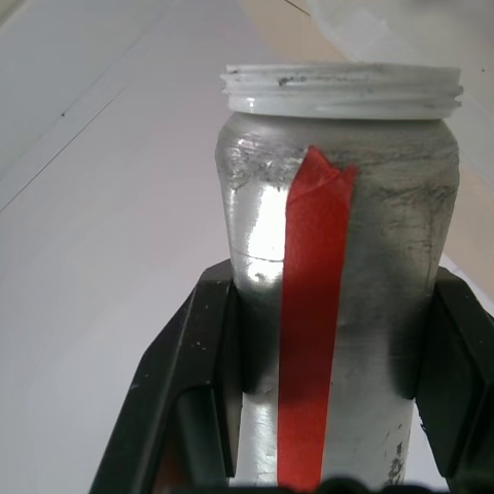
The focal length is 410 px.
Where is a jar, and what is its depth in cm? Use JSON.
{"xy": [372, 117], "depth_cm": 6.1}
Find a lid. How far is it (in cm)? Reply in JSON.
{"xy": [367, 92], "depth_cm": 6.0}
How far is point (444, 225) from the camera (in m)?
0.069
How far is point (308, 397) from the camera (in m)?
0.076
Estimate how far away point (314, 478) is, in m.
0.087
